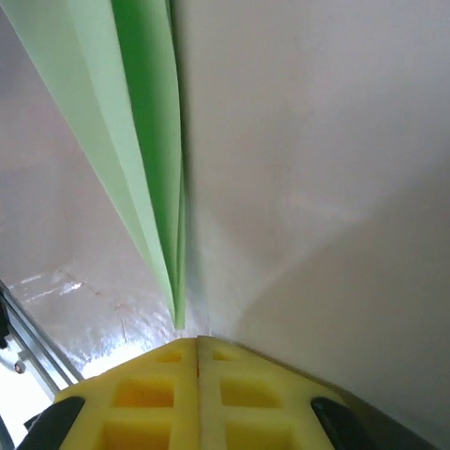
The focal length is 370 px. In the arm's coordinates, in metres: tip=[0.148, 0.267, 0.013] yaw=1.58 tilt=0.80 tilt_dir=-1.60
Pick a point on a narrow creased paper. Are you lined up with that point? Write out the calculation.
Narrow creased paper: at (142, 112)
Going straight down, the gripper lands at: (209, 348)
Error right in the picture ≈ -0.017 m
Error up in the picture ≈ 0.058 m
Picture right, in the arm's axes = (cos(yaw), sin(yaw)) = (cos(1.58), sin(1.58)) = (-0.009, 1.000)
Picture up, in the arm's axes = (-sin(yaw), cos(yaw)) = (-1.000, -0.009)
Move = error right × picture right + error up × picture up = -0.017 × (-0.009, 1.000) + 0.058 × (-1.000, -0.009) = (-0.058, -0.018) m
New position = tip + move = (0.148, 0.267) + (-0.058, -0.018) = (0.090, 0.249) m
Distance to move = √((-0.058)² + (-0.018)²) = 0.061 m
Lined up (within 0.02 m)? 0.061 ≥ 0.02, so no
